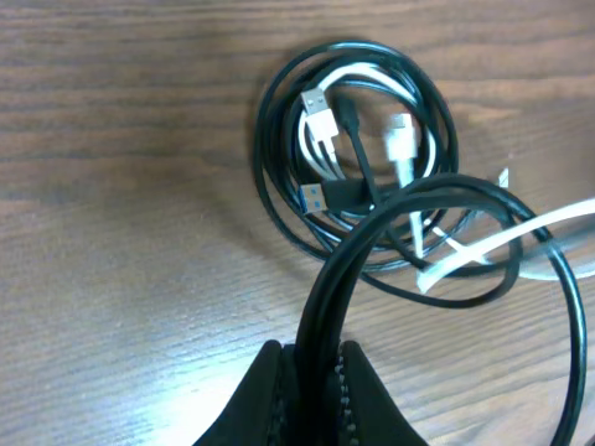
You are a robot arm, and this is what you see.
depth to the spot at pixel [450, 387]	23 centimeters.
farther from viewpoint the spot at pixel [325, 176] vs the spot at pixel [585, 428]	The spot at pixel [585, 428].
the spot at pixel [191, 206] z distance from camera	21 centimeters.
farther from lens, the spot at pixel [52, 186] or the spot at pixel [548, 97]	The spot at pixel [548, 97].
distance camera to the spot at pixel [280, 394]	8 centimeters.
